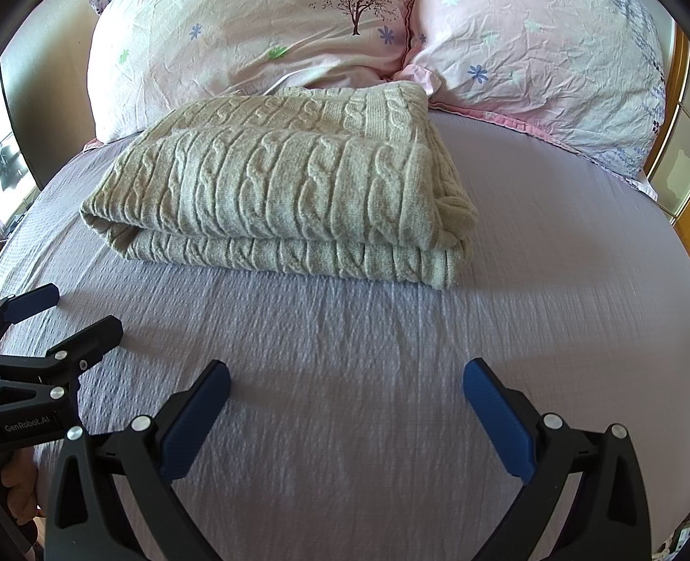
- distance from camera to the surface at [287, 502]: 88 millimetres
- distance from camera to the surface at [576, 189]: 224 millimetres
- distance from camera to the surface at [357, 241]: 128 millimetres
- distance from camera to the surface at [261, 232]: 129 millimetres
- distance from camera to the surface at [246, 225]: 125 millimetres
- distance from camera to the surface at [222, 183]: 119 millimetres
